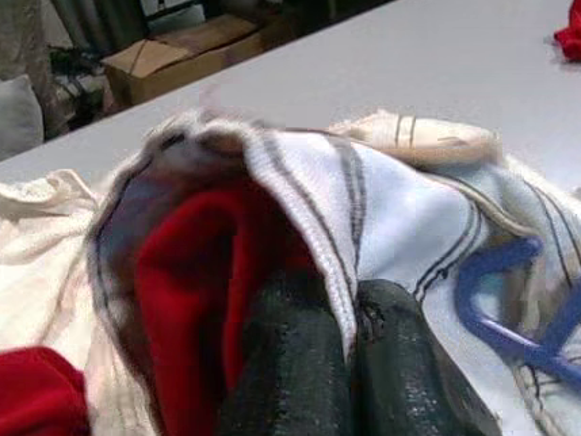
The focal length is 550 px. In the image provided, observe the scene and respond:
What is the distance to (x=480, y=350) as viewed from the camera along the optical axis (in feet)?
0.428

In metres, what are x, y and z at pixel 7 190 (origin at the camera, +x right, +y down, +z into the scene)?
(-0.212, -0.020, 0.411)

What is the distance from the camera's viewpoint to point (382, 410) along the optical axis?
0.061 metres

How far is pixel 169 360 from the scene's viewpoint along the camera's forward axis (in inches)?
3.79

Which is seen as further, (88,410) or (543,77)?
(543,77)

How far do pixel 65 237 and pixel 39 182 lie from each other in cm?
10.1

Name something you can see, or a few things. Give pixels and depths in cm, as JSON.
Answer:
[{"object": "soft white jacket", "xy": [396, 222], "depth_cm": 10.8}]

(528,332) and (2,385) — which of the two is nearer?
(528,332)

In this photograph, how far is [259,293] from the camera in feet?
0.252

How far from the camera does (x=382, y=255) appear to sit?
104 mm

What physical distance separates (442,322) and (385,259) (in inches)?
1.25

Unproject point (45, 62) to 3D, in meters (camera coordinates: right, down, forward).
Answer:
(-0.500, -0.314, 1.137)

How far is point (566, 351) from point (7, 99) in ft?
3.763

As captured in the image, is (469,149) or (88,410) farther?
(88,410)

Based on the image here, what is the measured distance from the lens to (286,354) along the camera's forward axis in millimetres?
65

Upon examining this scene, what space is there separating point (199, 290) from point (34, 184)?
37.3cm

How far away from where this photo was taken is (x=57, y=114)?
1.158 meters

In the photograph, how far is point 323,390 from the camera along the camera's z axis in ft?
0.198
